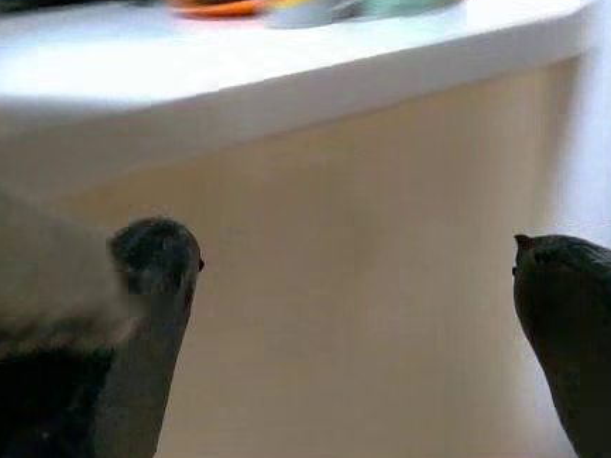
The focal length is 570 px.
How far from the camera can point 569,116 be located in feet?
1.51

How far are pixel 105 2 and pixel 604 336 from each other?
910mm

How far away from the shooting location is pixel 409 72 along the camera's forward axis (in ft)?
1.31

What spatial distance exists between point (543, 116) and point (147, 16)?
51.6cm

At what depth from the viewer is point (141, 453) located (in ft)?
0.25

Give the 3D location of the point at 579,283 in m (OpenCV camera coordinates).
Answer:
(0.038, 0.008, 0.080)

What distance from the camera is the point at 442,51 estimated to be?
0.40 meters

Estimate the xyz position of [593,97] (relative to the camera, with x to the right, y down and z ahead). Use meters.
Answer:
(0.238, -0.109, 0.460)

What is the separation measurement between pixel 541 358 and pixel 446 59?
0.35m

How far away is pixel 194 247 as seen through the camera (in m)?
0.10

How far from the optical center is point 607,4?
422mm

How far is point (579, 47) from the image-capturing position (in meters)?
0.44

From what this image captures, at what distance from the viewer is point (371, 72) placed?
389 millimetres

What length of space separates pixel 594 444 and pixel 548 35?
41.2 cm

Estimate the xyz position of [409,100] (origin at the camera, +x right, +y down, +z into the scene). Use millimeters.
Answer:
(76, -94, 409)

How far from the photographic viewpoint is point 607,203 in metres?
0.49

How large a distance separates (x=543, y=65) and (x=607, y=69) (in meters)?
0.06
